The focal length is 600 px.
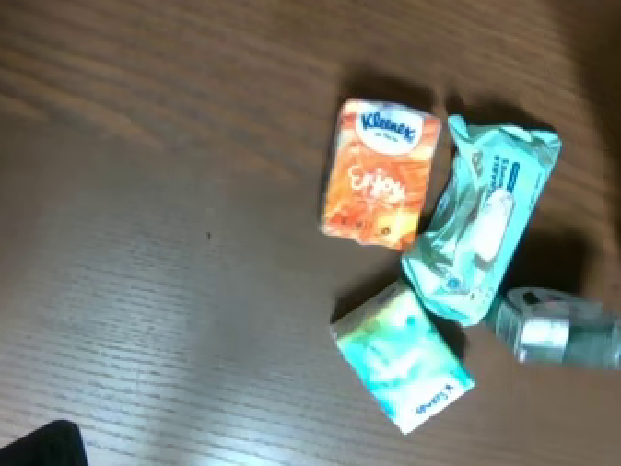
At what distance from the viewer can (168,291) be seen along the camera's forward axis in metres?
0.345

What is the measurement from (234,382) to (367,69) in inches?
7.72

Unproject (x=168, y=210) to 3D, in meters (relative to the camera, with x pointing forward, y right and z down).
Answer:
(0.338, -0.077, -0.012)

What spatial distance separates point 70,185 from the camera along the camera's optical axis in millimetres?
331

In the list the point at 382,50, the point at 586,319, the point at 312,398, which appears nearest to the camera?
the point at 586,319

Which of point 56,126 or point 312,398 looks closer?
point 56,126

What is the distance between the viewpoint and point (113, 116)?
328mm

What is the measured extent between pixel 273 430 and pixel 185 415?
0.053m

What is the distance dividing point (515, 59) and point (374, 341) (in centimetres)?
18.2

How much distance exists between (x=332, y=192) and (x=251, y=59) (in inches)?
3.31

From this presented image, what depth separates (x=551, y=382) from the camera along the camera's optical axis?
0.377m

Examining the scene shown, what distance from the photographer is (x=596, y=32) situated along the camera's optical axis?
13.48 inches

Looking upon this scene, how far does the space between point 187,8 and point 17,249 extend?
0.513 ft

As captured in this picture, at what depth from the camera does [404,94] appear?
13.34 inches

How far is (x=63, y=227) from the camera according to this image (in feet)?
1.096

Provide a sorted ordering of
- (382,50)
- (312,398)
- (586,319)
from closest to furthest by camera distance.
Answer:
(586,319) → (382,50) → (312,398)

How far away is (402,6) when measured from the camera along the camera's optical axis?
1.086ft

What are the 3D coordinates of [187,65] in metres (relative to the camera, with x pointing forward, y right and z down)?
(0.326, -0.064, -0.089)

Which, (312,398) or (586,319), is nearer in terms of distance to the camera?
(586,319)

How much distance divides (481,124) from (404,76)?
5.4 cm

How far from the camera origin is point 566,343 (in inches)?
11.89

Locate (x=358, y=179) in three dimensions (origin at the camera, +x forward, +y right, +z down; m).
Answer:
(0.315, 0.026, -0.028)
